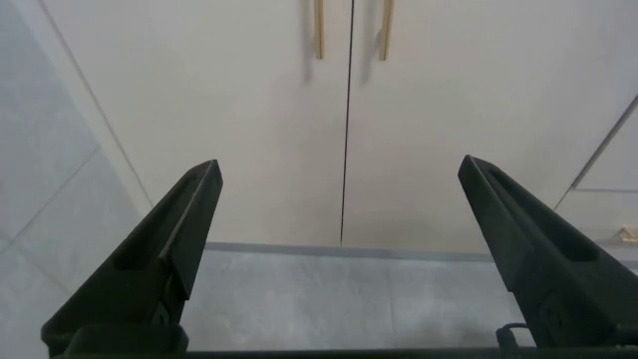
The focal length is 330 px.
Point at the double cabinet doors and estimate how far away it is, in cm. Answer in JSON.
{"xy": [450, 120], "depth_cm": 48.0}
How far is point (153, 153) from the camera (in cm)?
53.7
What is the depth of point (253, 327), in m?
0.695
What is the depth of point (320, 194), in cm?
59.2
